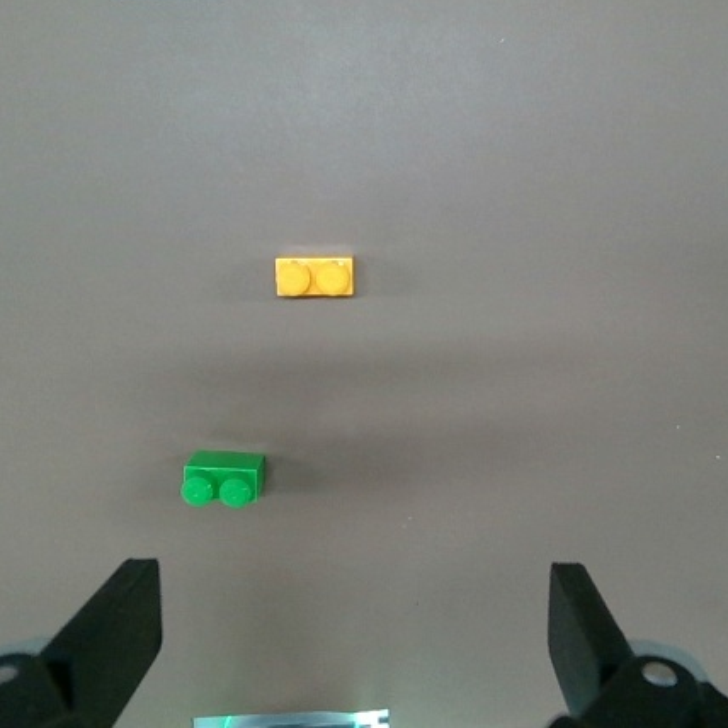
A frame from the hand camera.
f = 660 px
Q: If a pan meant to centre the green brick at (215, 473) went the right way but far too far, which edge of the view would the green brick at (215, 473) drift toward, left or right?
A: Right
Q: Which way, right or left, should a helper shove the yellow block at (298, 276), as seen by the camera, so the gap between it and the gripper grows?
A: Left
